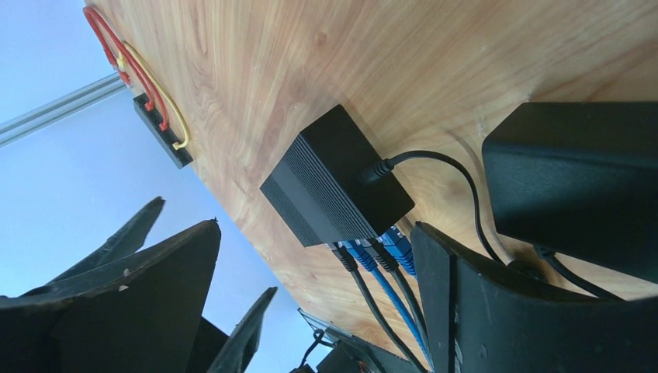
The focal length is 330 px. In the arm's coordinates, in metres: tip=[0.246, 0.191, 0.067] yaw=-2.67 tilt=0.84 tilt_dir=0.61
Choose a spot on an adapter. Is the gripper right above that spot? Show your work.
Adapter: pixel (334, 209)
Going straight down, the gripper lands at: (358, 187)
Offset right in the image ≈ -0.011 m
Offset up in the image ≈ -0.028 m
Image right, in the arm's axes = (cos(yaw), sin(yaw)) = (cos(-2.67), sin(-2.67)) = (-0.891, -0.454)
Image up, in the arm's axes = (-sin(yaw), cos(yaw)) = (0.454, -0.891)
Move = offset right × image right + offset up × image up = -0.011 × (-0.891, -0.454) + (-0.028) × (0.454, -0.891) = (-0.003, 0.030) m
Target = tip + move = (0.246, 0.191) + (-0.003, 0.030) = (0.243, 0.221) m
Length of the move = √((-0.003)² + 0.030²) = 0.030 m
Lined up (within 0.02 m)? 0.030 ≥ 0.02, so no
